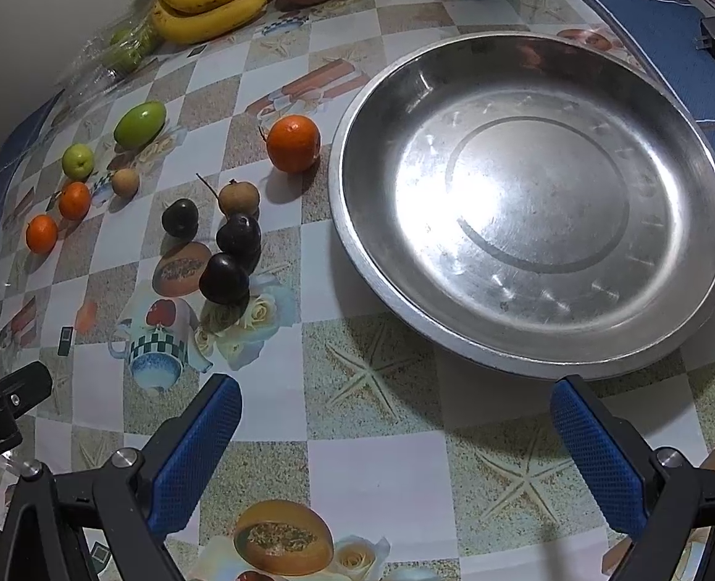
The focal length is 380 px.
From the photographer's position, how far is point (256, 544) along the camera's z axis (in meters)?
0.16

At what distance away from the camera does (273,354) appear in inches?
7.74

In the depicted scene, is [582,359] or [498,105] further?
[498,105]

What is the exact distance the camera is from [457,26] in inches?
10.34

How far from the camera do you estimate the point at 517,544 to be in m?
0.13

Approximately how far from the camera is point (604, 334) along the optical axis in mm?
153

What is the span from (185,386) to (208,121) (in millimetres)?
219

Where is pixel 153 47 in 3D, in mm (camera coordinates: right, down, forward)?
(-296, -330, 391)

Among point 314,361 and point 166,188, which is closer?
point 314,361

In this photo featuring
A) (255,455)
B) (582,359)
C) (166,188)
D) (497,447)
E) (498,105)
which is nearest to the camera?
(582,359)

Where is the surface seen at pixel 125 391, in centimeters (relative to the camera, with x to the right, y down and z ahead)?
(-15.5, 6.8, 21.1)

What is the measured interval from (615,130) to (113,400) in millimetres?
384

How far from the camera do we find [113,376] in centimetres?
21.7

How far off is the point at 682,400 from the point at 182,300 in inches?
11.53

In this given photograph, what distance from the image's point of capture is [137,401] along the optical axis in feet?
0.68

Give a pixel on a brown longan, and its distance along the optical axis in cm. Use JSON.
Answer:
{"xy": [238, 197], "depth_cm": 21.5}

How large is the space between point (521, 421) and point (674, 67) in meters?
0.33

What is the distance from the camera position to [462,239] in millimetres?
194

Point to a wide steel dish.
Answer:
[531, 347]
